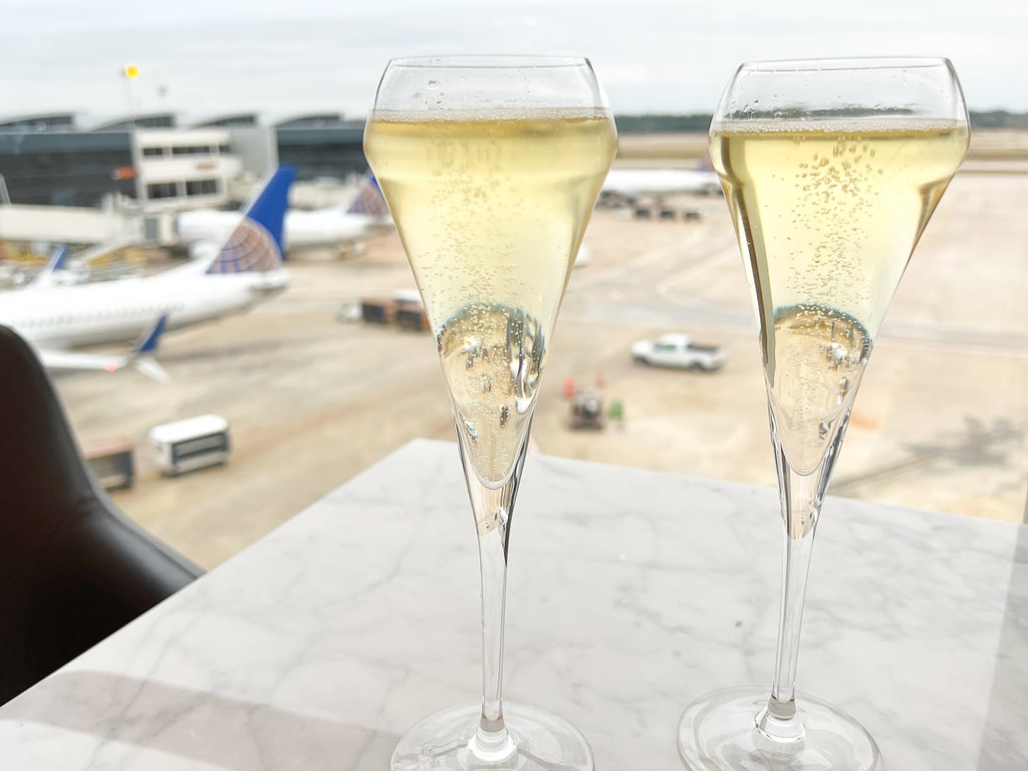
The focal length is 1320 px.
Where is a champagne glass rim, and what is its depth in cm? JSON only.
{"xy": [847, 64], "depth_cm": 36.6}
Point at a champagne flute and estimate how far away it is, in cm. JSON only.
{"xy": [816, 346], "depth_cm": 39.2}
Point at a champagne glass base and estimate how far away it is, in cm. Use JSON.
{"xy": [780, 764], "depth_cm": 43.1}
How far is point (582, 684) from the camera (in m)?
0.480
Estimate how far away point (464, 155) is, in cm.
35.9
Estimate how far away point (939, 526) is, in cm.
62.1
